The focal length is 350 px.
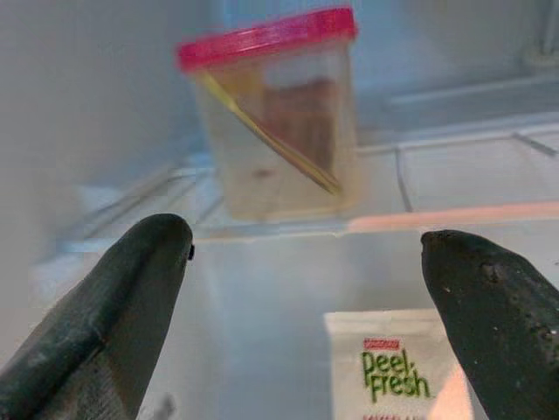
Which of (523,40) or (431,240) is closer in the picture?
(431,240)

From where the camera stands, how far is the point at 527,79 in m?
0.30

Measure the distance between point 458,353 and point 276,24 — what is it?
11.1 cm

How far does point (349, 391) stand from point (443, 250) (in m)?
0.13

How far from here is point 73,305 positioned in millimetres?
61

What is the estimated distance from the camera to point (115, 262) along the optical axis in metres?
0.07

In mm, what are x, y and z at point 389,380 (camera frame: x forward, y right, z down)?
(180, 57, 89)

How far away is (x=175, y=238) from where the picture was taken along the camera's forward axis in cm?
8.7

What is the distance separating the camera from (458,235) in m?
0.09

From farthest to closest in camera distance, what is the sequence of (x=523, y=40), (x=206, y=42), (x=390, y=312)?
(x=523, y=40)
(x=390, y=312)
(x=206, y=42)

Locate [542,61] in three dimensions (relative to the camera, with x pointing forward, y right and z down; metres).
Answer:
(0.299, 0.226, -0.124)

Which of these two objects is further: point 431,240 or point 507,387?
point 431,240

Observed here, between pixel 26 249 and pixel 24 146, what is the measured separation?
0.04m

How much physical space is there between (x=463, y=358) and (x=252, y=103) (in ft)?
0.35

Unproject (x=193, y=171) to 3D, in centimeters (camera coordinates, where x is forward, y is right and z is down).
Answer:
(22.5, -5.4, -2.2)

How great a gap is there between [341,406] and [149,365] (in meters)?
0.15

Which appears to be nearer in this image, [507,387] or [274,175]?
[507,387]

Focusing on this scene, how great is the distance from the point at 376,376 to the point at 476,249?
131 millimetres

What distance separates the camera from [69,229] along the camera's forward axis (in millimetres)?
159

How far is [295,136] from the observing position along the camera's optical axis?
14.0 cm

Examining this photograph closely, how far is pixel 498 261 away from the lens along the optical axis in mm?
72

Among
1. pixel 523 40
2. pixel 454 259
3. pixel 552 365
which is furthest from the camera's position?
pixel 523 40

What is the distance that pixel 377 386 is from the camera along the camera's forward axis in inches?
7.16
